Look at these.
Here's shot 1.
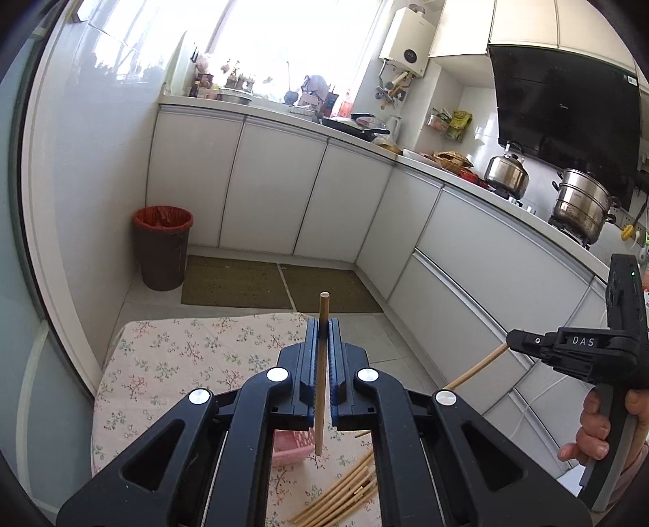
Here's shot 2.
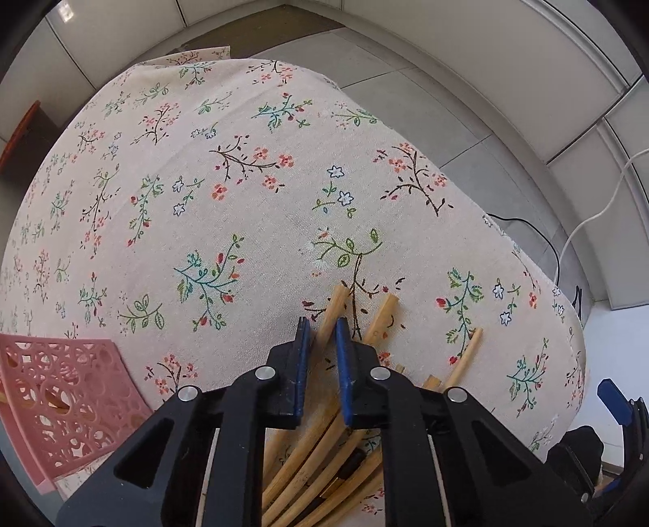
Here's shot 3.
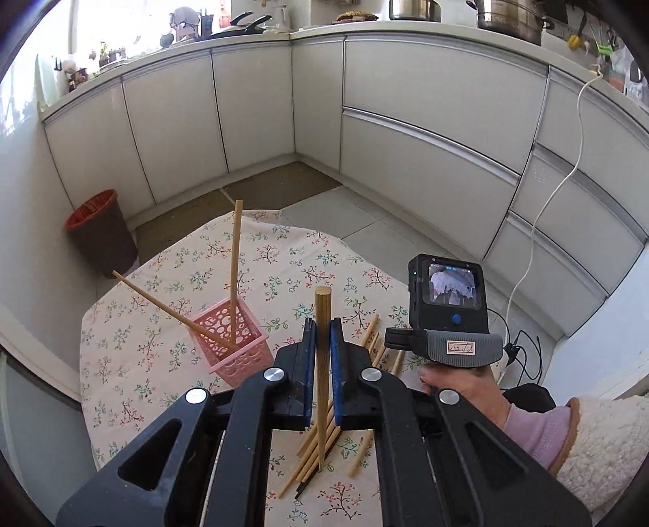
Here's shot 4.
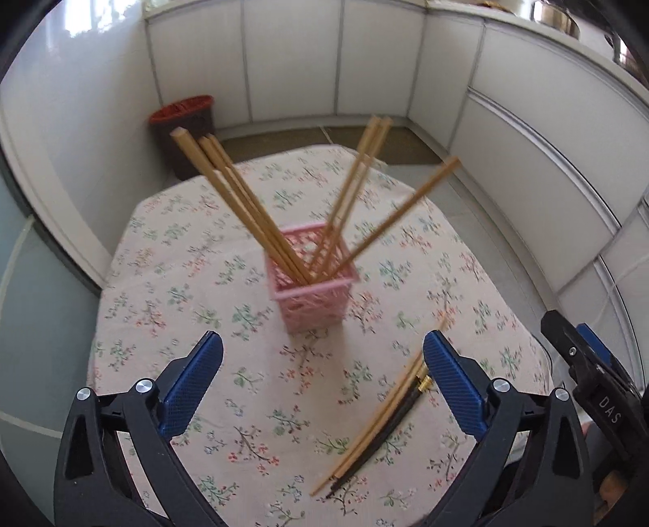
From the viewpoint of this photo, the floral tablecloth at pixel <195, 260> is 13.3 inches away.
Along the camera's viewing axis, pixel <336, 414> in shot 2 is 4.5 inches out.
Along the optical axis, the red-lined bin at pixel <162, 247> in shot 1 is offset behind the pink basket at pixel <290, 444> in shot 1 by 19.2 inches.
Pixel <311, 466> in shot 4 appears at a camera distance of 7.7 inches.
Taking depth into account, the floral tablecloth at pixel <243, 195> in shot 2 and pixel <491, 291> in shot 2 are 6.4 inches apart.
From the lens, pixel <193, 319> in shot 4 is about 11.2 inches away.
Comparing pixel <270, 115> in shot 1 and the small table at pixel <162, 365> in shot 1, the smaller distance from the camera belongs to the small table at pixel <162, 365> in shot 1.
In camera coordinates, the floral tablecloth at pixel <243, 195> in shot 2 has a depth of 5.5 inches.
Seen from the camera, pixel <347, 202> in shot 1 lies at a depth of 51.0 inches.
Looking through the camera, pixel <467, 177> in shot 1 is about 44.7 inches away.
